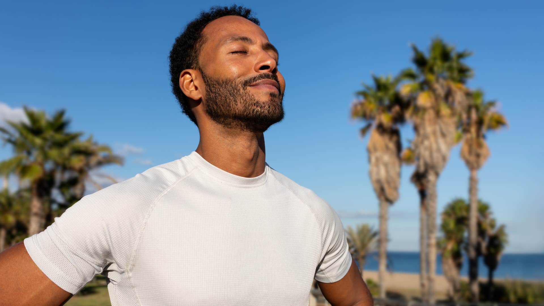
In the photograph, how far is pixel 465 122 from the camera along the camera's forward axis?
22.4 meters

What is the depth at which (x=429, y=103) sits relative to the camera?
20312mm

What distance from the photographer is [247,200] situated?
174 cm

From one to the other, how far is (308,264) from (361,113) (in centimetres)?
2210

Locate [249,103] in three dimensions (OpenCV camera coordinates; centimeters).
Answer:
(-9, -21, 176)

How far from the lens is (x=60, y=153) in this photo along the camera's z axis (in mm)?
18281

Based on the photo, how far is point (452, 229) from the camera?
29.1 meters

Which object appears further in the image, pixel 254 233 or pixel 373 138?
pixel 373 138

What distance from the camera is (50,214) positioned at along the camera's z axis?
1939 centimetres

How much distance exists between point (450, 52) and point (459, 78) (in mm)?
1349

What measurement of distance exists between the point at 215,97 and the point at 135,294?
0.84 metres

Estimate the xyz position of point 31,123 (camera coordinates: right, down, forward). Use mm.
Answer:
(-10439, -1260, 18375)

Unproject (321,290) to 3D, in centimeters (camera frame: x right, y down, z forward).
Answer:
(23, 65, 202)

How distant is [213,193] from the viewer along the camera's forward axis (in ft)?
5.48

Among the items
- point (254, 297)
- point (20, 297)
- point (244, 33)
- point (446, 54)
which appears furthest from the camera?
point (446, 54)

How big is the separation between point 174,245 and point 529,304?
28006 millimetres

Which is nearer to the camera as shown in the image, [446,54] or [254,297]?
[254,297]

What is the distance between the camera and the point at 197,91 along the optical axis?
1.93 m

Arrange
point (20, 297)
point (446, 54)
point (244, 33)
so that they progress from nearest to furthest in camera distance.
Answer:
1. point (20, 297)
2. point (244, 33)
3. point (446, 54)

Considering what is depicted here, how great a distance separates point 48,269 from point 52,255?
0.04 metres

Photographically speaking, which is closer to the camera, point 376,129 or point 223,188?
point 223,188

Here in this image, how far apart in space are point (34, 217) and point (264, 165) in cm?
1942

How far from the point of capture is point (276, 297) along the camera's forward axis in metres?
1.59
